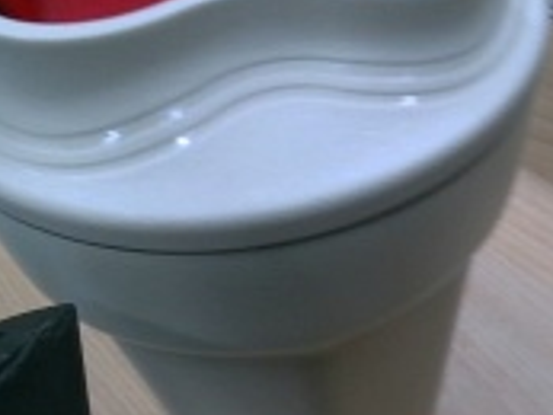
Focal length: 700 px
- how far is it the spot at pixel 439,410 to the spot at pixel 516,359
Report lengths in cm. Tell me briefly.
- Approximately 3.1 cm.
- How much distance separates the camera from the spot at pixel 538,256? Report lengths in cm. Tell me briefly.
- Looks like 23.9 cm.
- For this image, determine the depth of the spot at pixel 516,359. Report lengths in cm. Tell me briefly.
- Maybe 21.4 cm.
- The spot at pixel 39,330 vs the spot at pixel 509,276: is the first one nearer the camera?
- yes
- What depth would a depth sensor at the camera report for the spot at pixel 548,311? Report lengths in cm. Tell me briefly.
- Looks like 22.4 cm.
